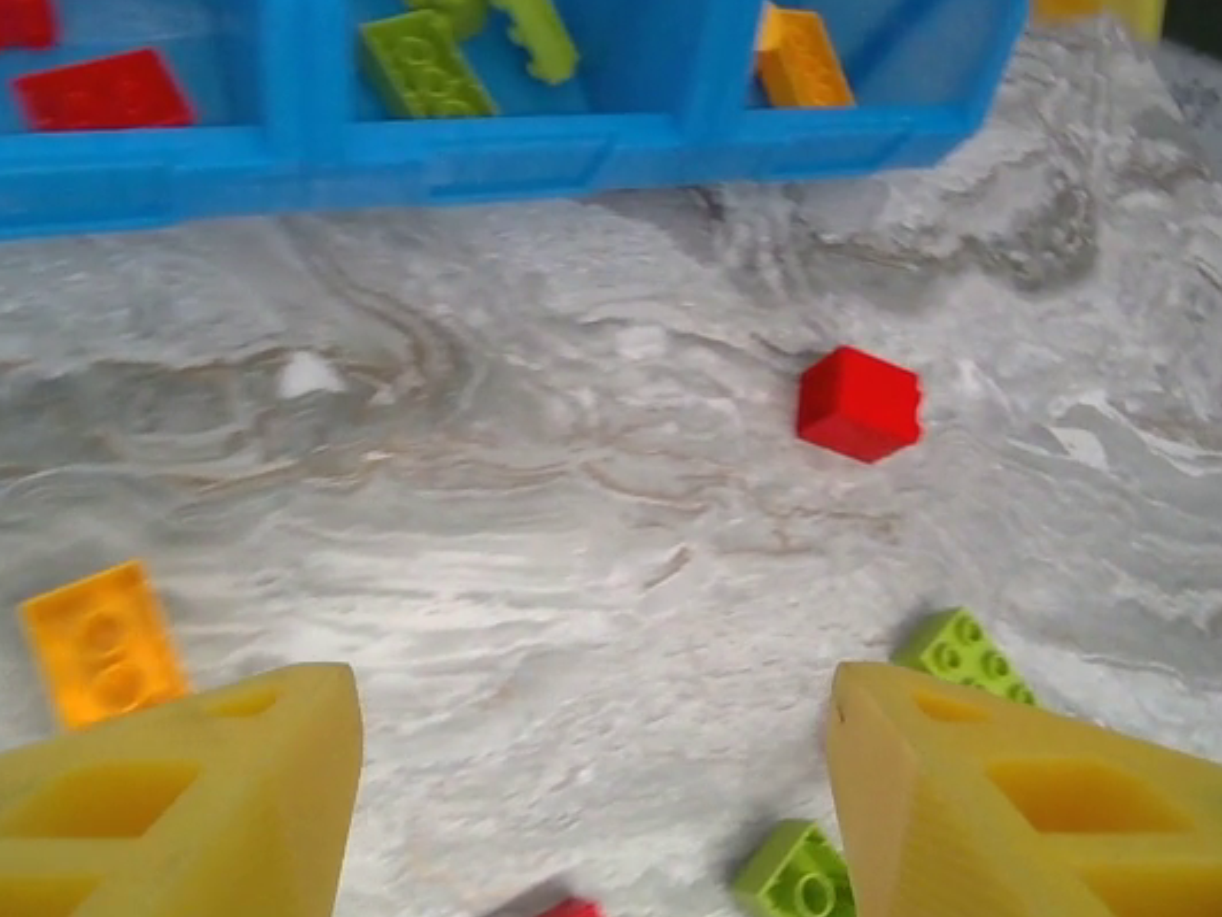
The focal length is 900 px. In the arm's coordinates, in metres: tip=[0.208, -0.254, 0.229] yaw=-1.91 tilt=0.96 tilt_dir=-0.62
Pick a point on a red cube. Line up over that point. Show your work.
Red cube: at (857, 403)
Going straight down, the gripper lands at: (334, 783)
Gap right in the picture ≈ 0.181 m
Gap up in the picture ≈ 0.139 m
Picture right, in the arm's axes = (cos(yaw), sin(yaw)) = (cos(-1.91), sin(-1.91)) = (-0.333, -0.943)
Picture up, in the arm's axes = (-sin(yaw), cos(yaw)) = (0.943, -0.333)
Move = gap right * picture right + gap up * picture up = 0.181 * (-0.333, -0.943) + 0.139 * (0.943, -0.333) = (0.071, -0.217) m
Goal = tip + move = (0.208, -0.254) + (0.071, -0.217) = (0.279, -0.471) m
Length of the move = sqrt(0.071^2 + (-0.217)^2) = 0.228 m
Lined up already (within 0.02 m)? 0.228 >= 0.02, so no
